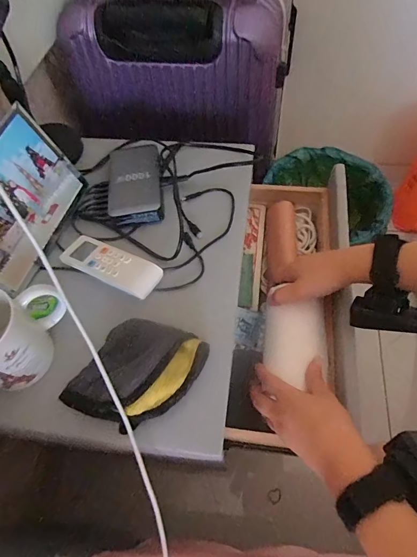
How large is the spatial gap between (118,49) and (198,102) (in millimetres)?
147

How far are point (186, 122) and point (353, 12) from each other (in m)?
0.491

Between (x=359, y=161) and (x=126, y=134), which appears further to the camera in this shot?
(x=359, y=161)

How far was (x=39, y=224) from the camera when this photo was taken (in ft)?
1.535

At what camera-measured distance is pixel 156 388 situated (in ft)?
1.196

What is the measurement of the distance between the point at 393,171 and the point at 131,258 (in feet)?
3.010

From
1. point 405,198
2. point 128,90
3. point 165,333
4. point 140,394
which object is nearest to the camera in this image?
point 140,394

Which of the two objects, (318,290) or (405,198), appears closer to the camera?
(318,290)

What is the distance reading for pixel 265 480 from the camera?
0.727 m

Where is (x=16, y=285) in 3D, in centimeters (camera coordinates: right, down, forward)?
(-23.4, 0.9, 44.6)

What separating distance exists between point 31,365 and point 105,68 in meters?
0.491

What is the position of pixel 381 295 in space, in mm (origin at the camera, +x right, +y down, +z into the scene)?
(185, 19, 389)

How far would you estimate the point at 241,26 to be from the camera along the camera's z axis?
1.747 feet

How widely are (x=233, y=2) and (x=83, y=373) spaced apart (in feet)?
1.751

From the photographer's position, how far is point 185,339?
0.401 m

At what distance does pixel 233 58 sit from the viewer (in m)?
0.565

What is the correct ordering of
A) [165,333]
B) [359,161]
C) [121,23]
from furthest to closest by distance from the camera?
[359,161], [121,23], [165,333]

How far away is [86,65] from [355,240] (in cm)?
55.8

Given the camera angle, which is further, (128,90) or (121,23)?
(128,90)

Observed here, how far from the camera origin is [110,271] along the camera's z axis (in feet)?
1.449

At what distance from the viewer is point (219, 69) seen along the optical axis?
58.0 centimetres

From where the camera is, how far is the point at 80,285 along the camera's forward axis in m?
0.462

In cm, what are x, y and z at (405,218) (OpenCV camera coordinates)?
(52.0, -15.9, 96.2)
